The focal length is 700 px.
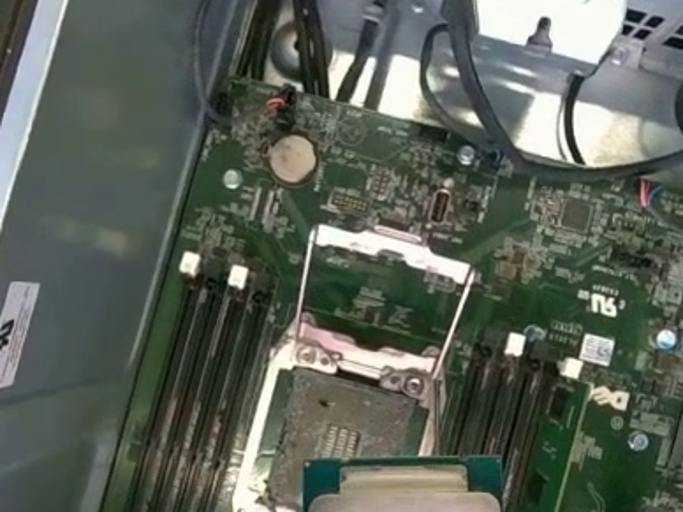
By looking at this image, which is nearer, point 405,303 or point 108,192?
point 108,192

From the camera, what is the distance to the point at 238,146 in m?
0.305

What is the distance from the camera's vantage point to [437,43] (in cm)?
31.8

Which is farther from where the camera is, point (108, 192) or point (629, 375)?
point (629, 375)

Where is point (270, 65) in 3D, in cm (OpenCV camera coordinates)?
(-3.2, -8.7, 32.4)

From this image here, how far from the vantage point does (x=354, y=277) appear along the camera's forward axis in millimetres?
297

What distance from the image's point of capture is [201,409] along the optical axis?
0.294 meters

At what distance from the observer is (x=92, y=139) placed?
0.205 metres

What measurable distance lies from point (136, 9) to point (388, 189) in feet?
0.423

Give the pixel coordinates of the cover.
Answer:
[396, 250]

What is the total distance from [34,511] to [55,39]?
0.166 m

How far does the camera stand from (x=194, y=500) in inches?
11.50

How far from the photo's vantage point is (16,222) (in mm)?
163

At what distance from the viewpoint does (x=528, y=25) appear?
0.220 metres

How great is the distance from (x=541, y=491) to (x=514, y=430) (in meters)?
0.029

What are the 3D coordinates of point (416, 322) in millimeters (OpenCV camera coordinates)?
(32, 28, 294)

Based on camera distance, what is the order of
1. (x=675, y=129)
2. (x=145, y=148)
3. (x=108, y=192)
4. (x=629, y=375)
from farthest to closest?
(x=675, y=129)
(x=629, y=375)
(x=145, y=148)
(x=108, y=192)

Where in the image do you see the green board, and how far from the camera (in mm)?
(601, 270), 292 mm

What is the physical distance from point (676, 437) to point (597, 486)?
0.039 metres
